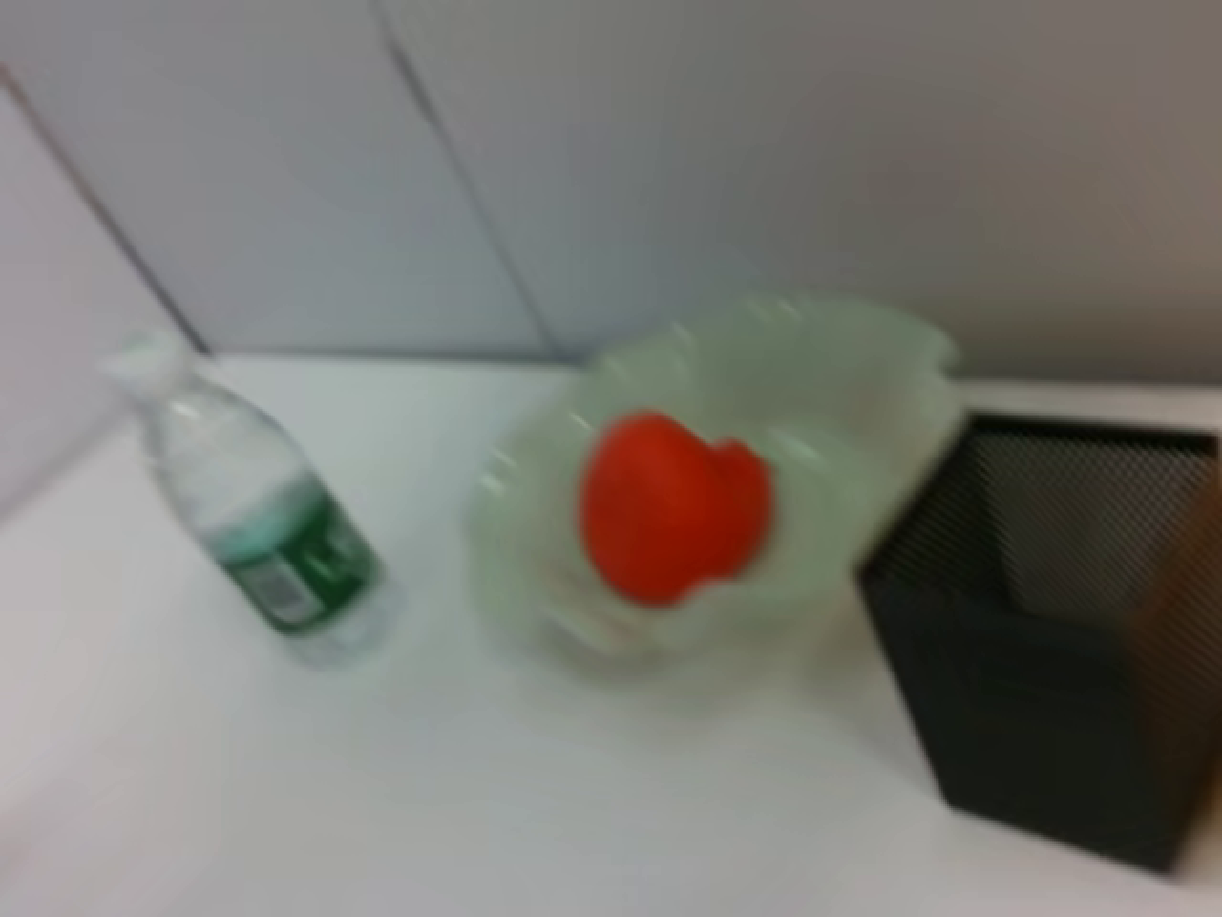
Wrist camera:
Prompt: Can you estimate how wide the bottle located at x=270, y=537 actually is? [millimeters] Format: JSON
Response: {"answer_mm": 60}

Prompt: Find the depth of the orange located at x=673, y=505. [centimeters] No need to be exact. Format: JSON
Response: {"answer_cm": 46}

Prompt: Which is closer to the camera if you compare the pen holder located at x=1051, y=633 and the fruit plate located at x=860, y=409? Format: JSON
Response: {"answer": "pen holder"}

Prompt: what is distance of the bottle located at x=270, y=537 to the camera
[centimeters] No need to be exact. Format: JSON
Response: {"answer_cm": 51}

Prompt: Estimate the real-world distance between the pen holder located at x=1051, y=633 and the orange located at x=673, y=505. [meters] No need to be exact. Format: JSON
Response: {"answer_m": 0.20}

